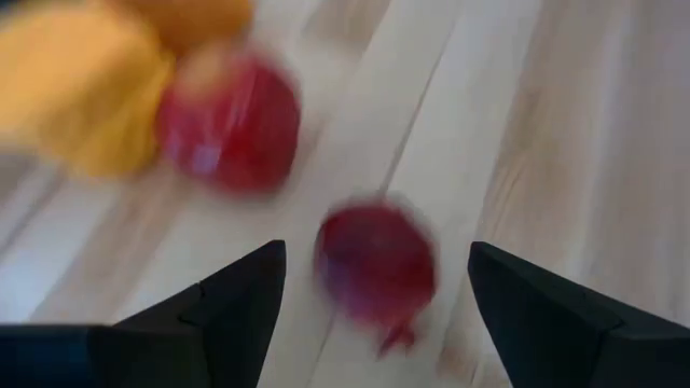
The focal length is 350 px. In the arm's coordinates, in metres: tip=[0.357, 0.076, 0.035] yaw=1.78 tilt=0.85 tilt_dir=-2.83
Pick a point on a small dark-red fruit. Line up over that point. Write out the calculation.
Small dark-red fruit: at (375, 267)
Going straight down, the gripper lands at: (379, 262)
Gap right in the image ~ -0.001 m
Gap up in the image ~ -0.002 m
Image right, in the arm's axes = (cos(yaw), sin(yaw)) = (cos(1.78), sin(1.78)) = (-0.208, 0.978)
Image up, in the arm's axes = (-sin(yaw), cos(yaw)) = (-0.978, -0.208)
Move = gap right * image right + gap up * image up = -0.001 * (-0.208, 0.978) + (-0.002) * (-0.978, -0.208) = (0.002, -0.001) m
Goal = tip + move = (0.357, 0.076) + (0.002, -0.001) = (0.359, 0.075) m
Distance to move = sqrt(0.002**2 + (-0.001)**2) = 0.002 m
Lined up before moving (within 0.02 m)? 0.002 < 0.02, so yes
